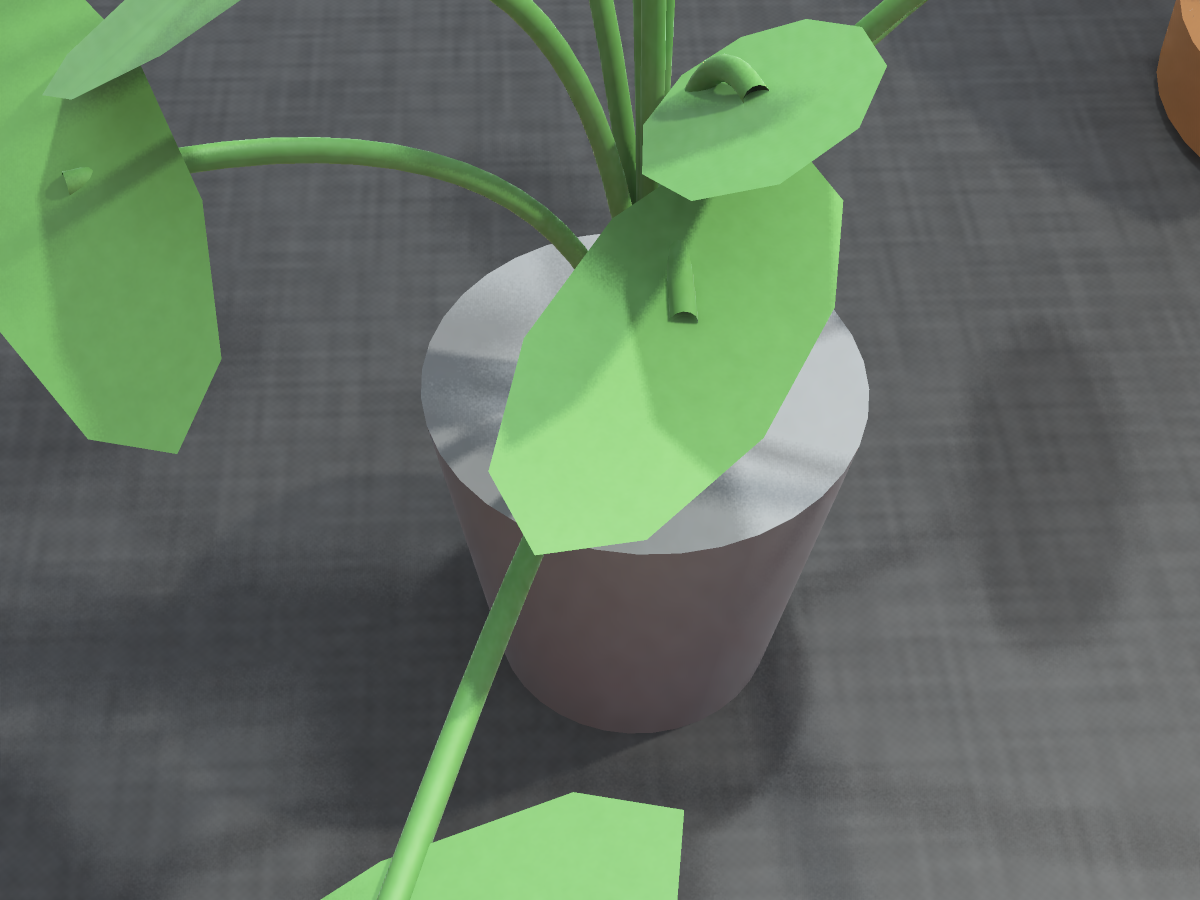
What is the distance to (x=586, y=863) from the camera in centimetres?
21.5

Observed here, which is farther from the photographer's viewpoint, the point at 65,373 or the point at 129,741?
the point at 129,741

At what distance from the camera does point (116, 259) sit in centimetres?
25.1

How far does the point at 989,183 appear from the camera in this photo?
1.670 feet

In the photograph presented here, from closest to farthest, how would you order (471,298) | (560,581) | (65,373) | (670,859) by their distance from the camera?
(670,859) → (65,373) → (560,581) → (471,298)

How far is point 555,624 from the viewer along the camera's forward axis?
34.9 cm

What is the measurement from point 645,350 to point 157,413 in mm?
67

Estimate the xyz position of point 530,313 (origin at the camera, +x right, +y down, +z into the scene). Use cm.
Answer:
(-1.4, -2.7, 35.7)

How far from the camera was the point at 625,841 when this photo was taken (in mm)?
217

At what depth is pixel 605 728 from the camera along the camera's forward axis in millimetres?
383

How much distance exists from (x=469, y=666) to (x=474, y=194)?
28.3 centimetres

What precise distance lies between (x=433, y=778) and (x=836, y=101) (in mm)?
100

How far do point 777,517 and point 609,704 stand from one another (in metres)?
0.07

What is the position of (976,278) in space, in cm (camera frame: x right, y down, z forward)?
(10.2, -4.7, 48.2)

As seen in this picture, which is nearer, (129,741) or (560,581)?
(560,581)

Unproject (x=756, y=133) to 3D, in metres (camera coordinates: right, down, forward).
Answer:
(0.020, -0.041, 0.229)

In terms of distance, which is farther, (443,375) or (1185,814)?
(1185,814)

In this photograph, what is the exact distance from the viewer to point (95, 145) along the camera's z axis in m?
0.26

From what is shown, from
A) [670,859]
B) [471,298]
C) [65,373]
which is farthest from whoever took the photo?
[471,298]

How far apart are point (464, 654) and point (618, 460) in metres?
0.18

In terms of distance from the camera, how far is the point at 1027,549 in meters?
0.42

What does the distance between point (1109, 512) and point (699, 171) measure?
0.774 ft

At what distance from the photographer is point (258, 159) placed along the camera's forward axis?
267mm
